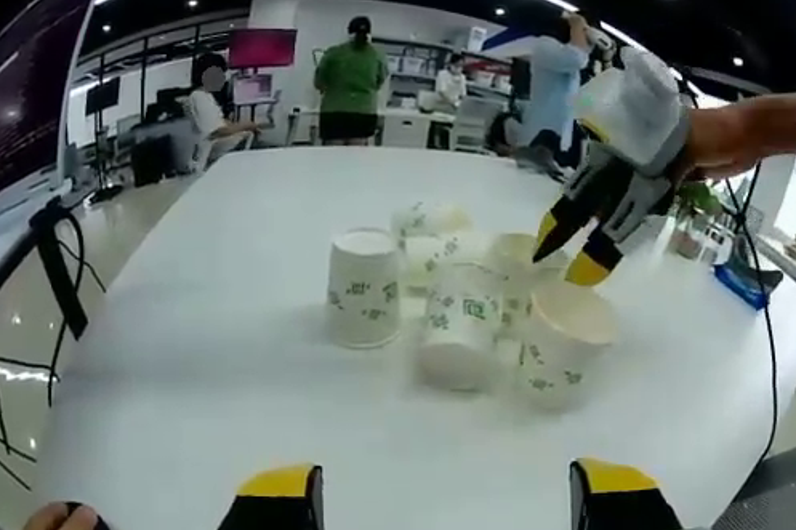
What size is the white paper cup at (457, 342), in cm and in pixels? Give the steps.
Real size ≈ 10.1 cm
Endpoints: (454, 390), (463, 265)
Size in pixels = √((463 - 454)² + (390 - 265)²) = 125 px
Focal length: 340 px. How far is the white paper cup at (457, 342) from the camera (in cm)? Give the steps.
Depth = focal length × real size / size in pixels = 340 × 10.1 / 125 = 27.5 cm
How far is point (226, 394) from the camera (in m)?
0.21
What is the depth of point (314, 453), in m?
0.20
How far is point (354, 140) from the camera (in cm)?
210.6
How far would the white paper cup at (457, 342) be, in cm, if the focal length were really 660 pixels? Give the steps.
Depth = focal length × real size / size in pixels = 660 × 10.1 / 125 = 53.3 cm
